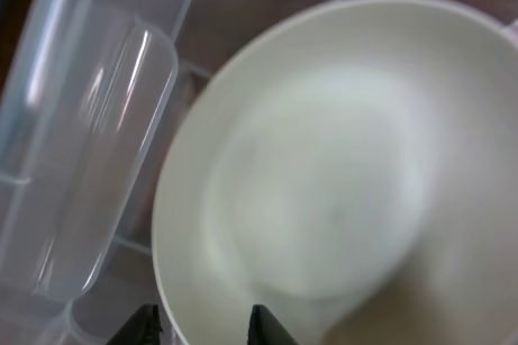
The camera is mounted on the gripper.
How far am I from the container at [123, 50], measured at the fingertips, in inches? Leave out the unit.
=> 6
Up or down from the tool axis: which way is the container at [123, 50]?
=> up
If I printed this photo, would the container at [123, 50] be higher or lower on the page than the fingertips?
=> higher
